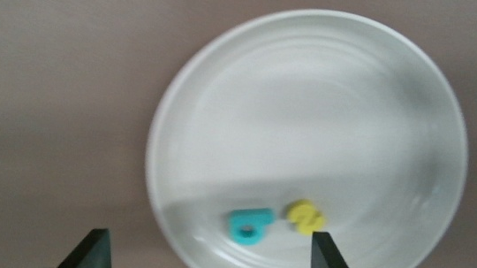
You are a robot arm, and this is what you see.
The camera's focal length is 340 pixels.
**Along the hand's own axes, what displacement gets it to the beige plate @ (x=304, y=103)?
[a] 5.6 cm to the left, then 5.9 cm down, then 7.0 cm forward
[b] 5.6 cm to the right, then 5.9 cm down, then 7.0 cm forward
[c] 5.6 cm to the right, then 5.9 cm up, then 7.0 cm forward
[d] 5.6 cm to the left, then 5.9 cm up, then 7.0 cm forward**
c

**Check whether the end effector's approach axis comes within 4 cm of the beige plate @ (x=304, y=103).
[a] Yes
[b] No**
b

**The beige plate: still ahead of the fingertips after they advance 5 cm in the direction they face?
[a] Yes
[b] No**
a

